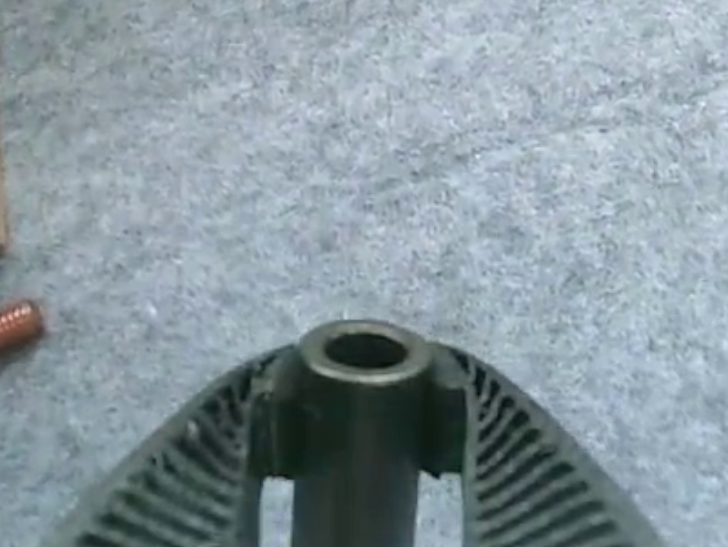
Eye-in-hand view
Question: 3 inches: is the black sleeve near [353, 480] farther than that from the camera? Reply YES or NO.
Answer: YES

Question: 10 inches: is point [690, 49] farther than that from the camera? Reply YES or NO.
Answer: NO

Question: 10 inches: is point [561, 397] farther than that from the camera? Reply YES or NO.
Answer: NO

